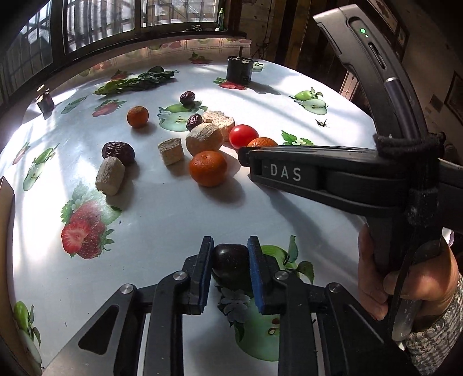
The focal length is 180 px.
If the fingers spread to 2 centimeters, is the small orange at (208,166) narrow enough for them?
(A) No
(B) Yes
(A) No
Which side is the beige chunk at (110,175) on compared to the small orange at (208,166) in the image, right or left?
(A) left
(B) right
(A) left
